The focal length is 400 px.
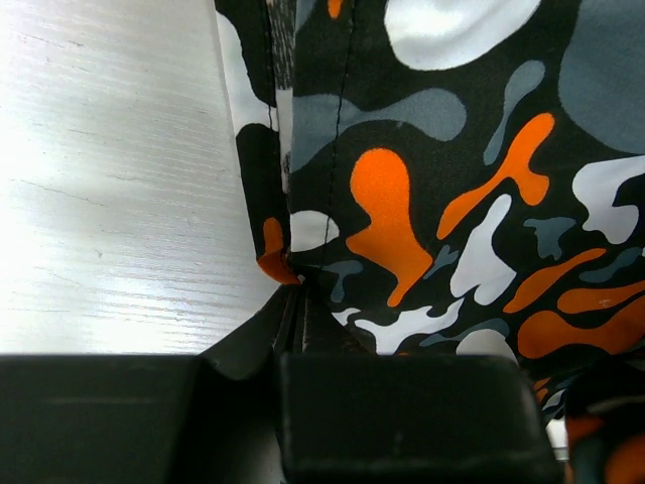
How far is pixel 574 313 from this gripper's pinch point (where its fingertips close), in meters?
0.127

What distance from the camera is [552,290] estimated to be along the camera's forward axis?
0.557 ft

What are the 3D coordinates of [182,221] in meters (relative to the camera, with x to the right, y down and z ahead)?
(-0.040, -0.007, 0.117)

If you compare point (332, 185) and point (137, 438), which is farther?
point (332, 185)

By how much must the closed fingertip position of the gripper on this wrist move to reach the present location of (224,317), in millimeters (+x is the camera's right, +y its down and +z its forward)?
(-30, 12, 3)

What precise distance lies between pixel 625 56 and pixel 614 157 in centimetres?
3.5

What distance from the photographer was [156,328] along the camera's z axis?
0.148m

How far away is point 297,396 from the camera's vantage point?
3.2cm

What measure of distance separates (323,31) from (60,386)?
8.7 cm

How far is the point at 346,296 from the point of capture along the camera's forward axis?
0.500 feet

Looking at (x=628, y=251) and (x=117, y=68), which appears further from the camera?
(x=628, y=251)

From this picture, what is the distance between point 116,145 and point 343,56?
0.196ft

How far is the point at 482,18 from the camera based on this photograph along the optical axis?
0.311 feet

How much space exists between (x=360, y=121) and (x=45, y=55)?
0.245ft

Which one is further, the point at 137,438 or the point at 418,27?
the point at 418,27

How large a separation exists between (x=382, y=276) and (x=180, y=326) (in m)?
0.079

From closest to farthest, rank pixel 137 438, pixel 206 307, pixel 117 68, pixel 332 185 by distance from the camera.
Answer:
1. pixel 137 438
2. pixel 117 68
3. pixel 332 185
4. pixel 206 307

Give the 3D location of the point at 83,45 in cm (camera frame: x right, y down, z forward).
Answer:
(-4.9, -4.1, 8.2)

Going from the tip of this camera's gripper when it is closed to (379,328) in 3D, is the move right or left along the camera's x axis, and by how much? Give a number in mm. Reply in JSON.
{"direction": "right", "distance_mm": 32}

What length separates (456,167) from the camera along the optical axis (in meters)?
0.123

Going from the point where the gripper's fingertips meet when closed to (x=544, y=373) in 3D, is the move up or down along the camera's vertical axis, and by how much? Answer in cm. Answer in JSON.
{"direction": "down", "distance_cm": 4.9}

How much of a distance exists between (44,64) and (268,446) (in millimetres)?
90

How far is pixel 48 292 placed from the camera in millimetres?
128

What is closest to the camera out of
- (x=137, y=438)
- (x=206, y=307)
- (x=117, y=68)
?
(x=137, y=438)

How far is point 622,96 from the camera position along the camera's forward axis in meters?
0.113

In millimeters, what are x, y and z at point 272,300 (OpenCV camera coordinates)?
(-13, 17, 119)

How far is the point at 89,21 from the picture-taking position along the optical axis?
80mm
